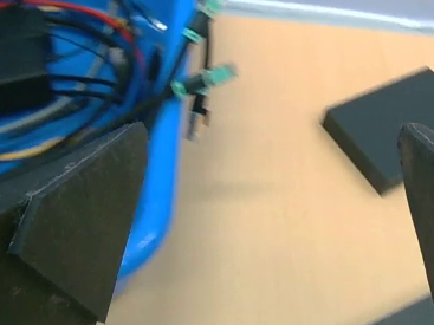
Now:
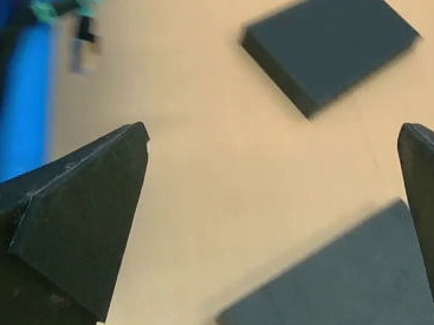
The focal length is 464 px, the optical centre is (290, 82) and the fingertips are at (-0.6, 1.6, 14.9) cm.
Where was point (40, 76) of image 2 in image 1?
[173, 139]
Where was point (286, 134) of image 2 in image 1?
[359, 206]
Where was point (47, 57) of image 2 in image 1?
[178, 125]
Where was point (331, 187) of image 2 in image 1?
[400, 260]
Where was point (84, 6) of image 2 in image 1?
[207, 86]
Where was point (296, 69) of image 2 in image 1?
[370, 148]
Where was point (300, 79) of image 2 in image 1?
[371, 155]
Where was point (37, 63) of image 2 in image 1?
[171, 129]
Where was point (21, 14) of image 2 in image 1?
[163, 92]
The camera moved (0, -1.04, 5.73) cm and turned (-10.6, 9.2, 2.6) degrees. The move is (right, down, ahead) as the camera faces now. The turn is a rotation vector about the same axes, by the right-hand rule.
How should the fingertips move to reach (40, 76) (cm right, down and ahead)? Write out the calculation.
Same point in image 1: (173, 139)
Lens distortion: small
With the camera's turn undone = (173, 139) rotated by (10.6, -9.2, -2.6) degrees = (92, 61)
Parallax in x = 92 − 40 = 52 px
Pixels from centre = 92 − 290 = -198 px
Depth = (focal length × move right − pixels from centre × move ahead) / parallax = (464 × 0 − (-198) × 5.73) / 52 = (0 − (-1134.54)) / 52 = 1134.54 / 52 = 21.8 cm
Right of the camera = (x − centre x) × depth / focal length = (40 − 290) × 21.8 / 464 = -11.7 cm
Down from the camera = (y − centre y) × depth / focal length = (76 − 82) × 21.8 / 464 = -0.3 cm
From the fingertips = (right, down, depth) − fingertips = (-11.7, -0.3, 21.8) − (-0.6, 1.6, 14.9) = (-11.1, -1.9, 6.9) cm
Between the fingers? no
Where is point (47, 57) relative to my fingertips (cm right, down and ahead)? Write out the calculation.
Same point in image 1: (178, 125)
Lens distortion: small
With the camera's turn undone = (178, 125) rotated by (10.6, -9.2, -2.6) degrees = (95, 46)
Parallax in x = 95 − 47 = 48 px
Pixels from centre = 95 − 290 = -195 px
Depth = (focal length × move right − pixels from centre × move ahead) / parallax = (464 × 0 − (-195) × 5.73) / 48 = (0 − (-1117.35)) / 48 = 1117.35 / 48 = 23.3 cm
Right of the camera = (x − centre x) × depth / focal length = (47 − 290) × 23.3 / 464 = -12.2 cm
Down from the camera = (y − centre y) × depth / focal length = (57 − 82) × 23.3 / 464 = -1.3 cm
From the fingertips = (right, down, depth) − fingertips = (-12.2, -1.3, 23.3) − (-0.6, 1.6, 14.9) = (-11.6, -2.9, 8.4) cm
Between the fingers? no
